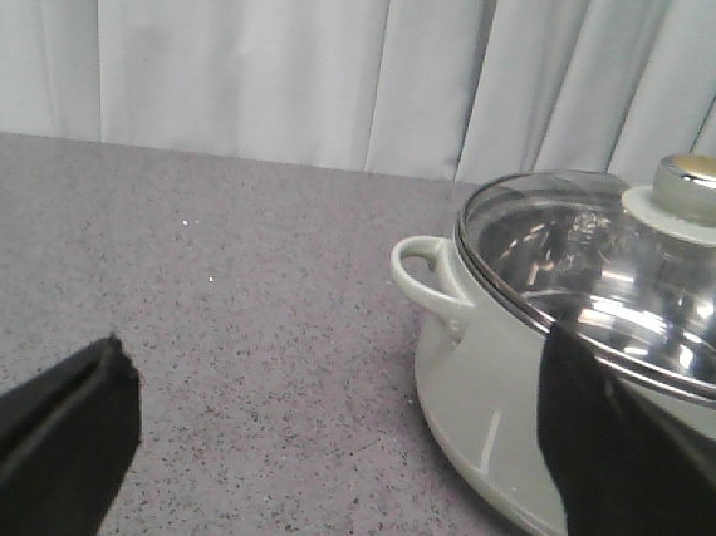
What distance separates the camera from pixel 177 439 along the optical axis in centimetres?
37.6

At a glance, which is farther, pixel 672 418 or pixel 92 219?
pixel 92 219

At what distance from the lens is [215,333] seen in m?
0.467

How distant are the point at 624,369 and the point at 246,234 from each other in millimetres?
413

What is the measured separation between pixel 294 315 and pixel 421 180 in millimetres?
347

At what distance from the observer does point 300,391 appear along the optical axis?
0.425 m

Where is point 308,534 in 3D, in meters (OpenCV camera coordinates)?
(-0.026, 0.141, 0.333)

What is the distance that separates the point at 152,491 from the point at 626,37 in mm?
677

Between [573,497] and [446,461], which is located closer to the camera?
[573,497]

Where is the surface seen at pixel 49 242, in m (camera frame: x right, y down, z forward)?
(-0.272, -0.022, 0.547)

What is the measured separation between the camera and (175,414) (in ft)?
1.289

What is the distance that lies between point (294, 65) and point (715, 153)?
53.4 centimetres

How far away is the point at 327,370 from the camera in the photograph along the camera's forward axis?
17.54 inches

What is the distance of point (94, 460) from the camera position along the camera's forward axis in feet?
0.280

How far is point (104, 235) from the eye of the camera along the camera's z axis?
22.39 inches

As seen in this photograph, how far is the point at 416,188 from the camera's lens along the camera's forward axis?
75.6cm

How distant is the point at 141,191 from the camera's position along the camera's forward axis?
0.655 meters

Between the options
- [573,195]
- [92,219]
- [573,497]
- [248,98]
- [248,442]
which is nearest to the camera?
[573,497]

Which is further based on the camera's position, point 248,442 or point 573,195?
point 573,195

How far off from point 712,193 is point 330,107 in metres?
0.506

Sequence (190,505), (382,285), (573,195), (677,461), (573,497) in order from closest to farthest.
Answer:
(677,461) → (573,497) → (190,505) → (573,195) → (382,285)

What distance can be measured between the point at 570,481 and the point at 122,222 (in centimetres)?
56.6

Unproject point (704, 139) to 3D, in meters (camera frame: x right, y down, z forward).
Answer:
(0.430, -0.160, 0.769)
